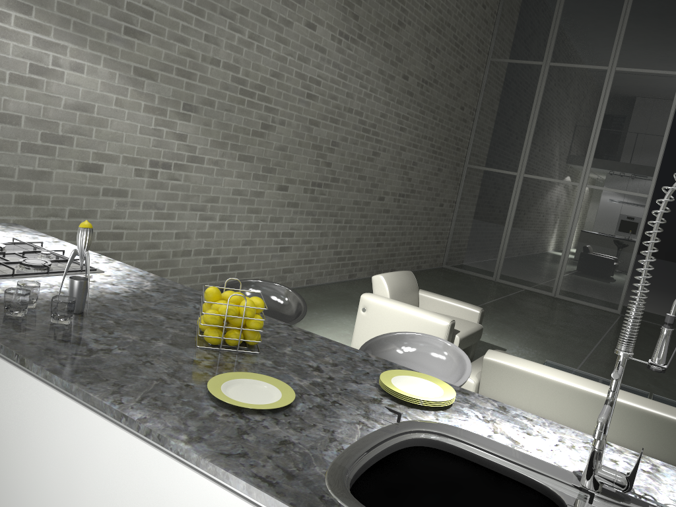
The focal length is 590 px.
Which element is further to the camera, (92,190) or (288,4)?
(288,4)

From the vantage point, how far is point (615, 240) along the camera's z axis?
985cm

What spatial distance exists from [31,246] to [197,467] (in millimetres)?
1781

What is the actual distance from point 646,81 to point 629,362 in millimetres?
5239

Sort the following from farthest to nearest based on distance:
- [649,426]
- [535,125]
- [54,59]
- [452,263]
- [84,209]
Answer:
1. [452,263]
2. [535,125]
3. [84,209]
4. [54,59]
5. [649,426]

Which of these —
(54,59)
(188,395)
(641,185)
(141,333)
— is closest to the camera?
(188,395)

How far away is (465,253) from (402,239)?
7.11 ft

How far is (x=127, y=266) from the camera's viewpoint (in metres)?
2.52

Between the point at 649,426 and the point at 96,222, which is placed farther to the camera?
the point at 96,222

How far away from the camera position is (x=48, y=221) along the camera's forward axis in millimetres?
4218

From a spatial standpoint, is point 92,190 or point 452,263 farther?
point 452,263

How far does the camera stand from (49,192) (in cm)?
417

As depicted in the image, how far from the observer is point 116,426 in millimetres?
1247

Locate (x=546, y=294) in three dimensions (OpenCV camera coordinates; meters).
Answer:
(3.73, 0.74, 10.46)

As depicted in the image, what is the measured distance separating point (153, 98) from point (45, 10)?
3.43 feet

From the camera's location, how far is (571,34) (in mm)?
10106

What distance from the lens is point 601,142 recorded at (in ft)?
32.6

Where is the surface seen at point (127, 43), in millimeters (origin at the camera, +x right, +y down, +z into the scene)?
(-1587, -1587, 4420)

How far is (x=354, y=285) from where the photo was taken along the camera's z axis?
8.05m

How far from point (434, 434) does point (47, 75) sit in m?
3.74

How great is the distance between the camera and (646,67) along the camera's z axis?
953 cm

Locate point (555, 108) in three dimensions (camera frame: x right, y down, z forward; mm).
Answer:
(3820, -2544, 10280)

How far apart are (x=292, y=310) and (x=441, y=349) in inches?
30.5
